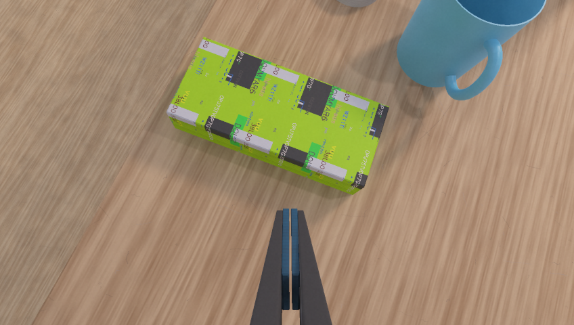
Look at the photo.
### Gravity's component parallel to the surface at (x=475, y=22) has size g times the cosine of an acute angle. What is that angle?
About 0°

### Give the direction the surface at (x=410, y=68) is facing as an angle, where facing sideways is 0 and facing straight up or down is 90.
About 4°

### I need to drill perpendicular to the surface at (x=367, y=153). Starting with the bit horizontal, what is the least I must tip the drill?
About 90°

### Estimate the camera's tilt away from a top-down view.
About 16°

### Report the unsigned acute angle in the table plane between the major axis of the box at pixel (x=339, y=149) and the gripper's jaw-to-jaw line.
About 20°

